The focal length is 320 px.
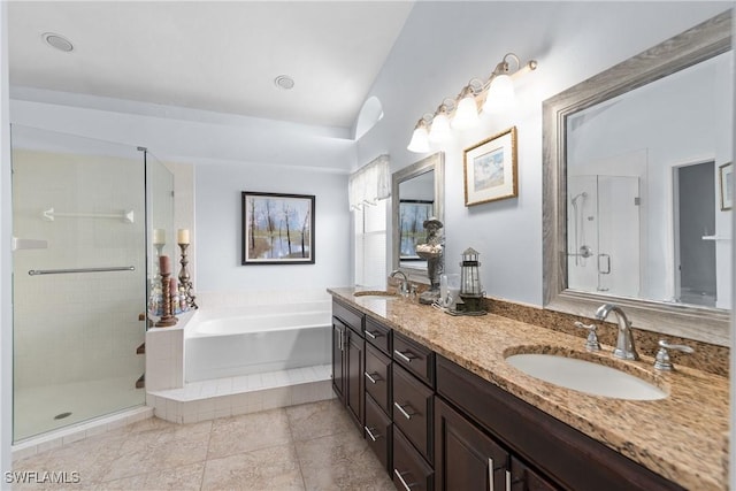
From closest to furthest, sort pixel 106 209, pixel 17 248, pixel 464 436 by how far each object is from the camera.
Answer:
pixel 464 436
pixel 17 248
pixel 106 209

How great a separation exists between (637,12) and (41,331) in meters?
4.02

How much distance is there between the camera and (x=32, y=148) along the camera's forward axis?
7.75ft

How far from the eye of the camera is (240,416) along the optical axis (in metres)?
2.40

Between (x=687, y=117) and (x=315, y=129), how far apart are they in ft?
11.6

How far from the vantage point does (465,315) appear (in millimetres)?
1589

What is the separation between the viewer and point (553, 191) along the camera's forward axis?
4.25 ft

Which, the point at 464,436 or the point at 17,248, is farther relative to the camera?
the point at 17,248

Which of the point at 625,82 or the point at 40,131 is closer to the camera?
the point at 625,82

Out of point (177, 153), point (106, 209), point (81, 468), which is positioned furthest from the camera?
point (177, 153)

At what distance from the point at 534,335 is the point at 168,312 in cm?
270

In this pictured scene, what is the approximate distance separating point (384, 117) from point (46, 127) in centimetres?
307

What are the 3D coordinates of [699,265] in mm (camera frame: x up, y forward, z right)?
(-54, 881, 917)

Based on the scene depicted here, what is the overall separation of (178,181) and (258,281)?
4.51 feet

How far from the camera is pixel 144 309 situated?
264cm

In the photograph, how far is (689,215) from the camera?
901mm

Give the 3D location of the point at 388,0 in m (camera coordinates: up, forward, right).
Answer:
(1.78, 2.32, 0.15)

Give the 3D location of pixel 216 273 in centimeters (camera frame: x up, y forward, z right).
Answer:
(-31, 359, -170)

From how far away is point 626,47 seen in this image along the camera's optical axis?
1048 mm

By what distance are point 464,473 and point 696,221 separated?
39.6 inches

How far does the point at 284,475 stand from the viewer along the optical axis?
1.77m

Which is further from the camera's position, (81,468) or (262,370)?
(262,370)

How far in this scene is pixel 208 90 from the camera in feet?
10.4
